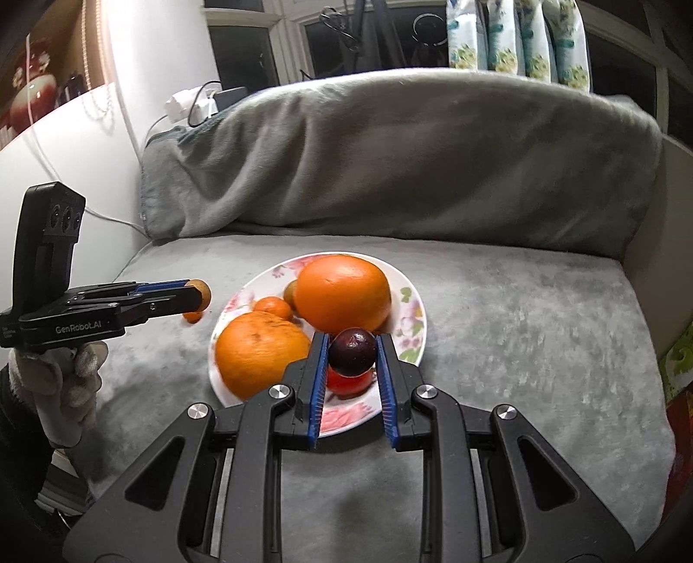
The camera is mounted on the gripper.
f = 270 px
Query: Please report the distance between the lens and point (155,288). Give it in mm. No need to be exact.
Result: 172 mm
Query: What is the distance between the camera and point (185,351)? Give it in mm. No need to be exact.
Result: 237 mm
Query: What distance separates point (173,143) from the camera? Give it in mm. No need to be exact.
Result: 343 mm
